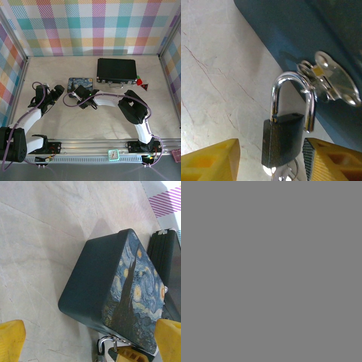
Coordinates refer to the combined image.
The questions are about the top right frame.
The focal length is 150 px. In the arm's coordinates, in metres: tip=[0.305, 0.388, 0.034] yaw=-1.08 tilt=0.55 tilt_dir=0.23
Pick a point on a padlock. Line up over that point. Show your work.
Padlock: at (283, 140)
Going straight down, the gripper lands at: (272, 146)
Gap right in the picture ≈ 0.006 m
Gap up in the picture ≈ 0.006 m
Picture right, in the arm's axes = (cos(yaw), sin(yaw)) = (cos(-1.08), sin(-1.08)) = (0.471, -0.882)
Picture up, in the arm's axes = (-sin(yaw), cos(yaw)) = (0.882, 0.471)
Move = gap right * picture right + gap up * picture up = 0.006 * (0.471, -0.882) + 0.006 * (0.882, 0.471) = (0.008, -0.002) m
New position = tip + move = (0.305, 0.388) + (0.008, -0.002) = (0.313, 0.386) m
Distance to move = sqrt(0.008^2 + (-0.002)^2) = 0.008 m
Lined up before moving (within 0.02 m)? 0.008 < 0.02, so yes
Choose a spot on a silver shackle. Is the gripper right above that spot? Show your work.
Silver shackle: at (292, 78)
Going straight down, the gripper lands at: (272, 146)
Gap right in the picture ≈ 0.007 m
Gap up in the picture ≈ 0.041 m
Picture right, in the arm's axes = (cos(yaw), sin(yaw)) = (cos(-1.08), sin(-1.08)) = (0.471, -0.882)
Picture up, in the arm's axes = (-sin(yaw), cos(yaw)) = (0.882, 0.471)
Move = gap right * picture right + gap up * picture up = 0.007 * (0.471, -0.882) + 0.041 * (0.882, 0.471) = (0.039, 0.013) m
New position = tip + move = (0.305, 0.388) + (0.039, 0.013) = (0.344, 0.401) m
Distance to move = sqrt(0.039^2 + 0.013^2) = 0.041 m
Lined up (within 0.02 m)? 0.041 >= 0.02, so no
